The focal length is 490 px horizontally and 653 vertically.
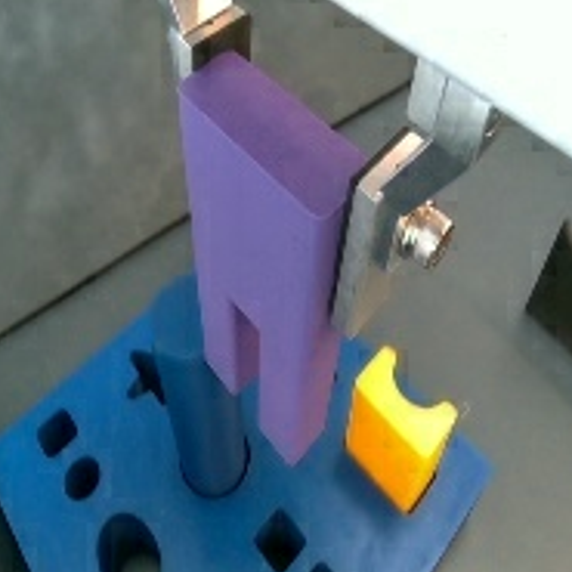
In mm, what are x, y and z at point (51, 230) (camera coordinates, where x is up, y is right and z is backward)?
(37, -209, -418)

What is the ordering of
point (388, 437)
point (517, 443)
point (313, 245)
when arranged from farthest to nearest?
point (517, 443), point (388, 437), point (313, 245)

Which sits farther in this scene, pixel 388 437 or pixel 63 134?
pixel 63 134

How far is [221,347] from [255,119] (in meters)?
0.083

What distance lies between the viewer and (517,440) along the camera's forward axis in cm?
36.3

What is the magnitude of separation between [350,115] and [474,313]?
23.9 centimetres

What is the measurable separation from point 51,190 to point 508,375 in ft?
1.322

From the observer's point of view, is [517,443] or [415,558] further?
[517,443]

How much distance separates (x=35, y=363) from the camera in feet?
1.274

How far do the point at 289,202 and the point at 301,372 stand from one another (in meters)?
0.051

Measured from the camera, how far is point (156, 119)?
18.24 inches

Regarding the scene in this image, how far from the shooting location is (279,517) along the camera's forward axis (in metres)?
0.287

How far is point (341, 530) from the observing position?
274 mm

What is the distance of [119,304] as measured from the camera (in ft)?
1.393

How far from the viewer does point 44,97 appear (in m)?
0.416

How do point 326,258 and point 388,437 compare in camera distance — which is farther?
point 388,437

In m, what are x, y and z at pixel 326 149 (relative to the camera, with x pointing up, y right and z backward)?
(0.026, 0.010, -0.125)

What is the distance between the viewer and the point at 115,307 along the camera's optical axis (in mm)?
422

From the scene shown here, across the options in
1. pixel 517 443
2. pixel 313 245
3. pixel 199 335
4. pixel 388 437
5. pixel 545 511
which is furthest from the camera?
pixel 517 443

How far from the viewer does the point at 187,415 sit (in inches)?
9.18

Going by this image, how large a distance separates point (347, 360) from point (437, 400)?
9.1 centimetres

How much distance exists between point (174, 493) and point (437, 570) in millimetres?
174

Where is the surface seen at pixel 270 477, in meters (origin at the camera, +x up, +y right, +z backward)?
(-0.087, -0.009, -0.289)
